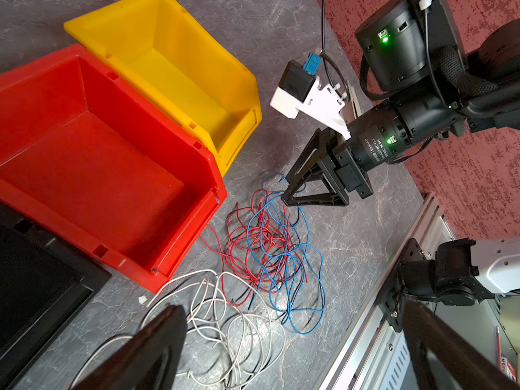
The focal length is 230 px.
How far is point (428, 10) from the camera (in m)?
0.182
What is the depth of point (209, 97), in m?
0.345
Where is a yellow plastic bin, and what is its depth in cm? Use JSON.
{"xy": [144, 35], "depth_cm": 27.8}
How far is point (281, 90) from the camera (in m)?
0.230
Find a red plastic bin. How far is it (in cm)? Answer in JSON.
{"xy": [80, 155], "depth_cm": 23.3}
